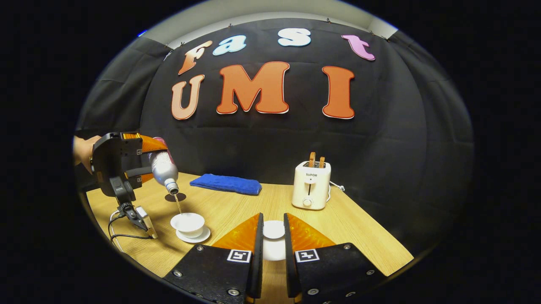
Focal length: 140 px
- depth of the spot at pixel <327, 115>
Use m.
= 0.545
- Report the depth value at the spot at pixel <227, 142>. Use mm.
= 679
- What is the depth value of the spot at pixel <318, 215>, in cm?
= 37.9
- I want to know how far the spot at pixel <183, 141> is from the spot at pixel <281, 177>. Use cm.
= 65.5
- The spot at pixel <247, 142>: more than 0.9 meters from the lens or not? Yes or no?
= No.
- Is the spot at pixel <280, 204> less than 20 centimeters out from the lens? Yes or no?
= No.
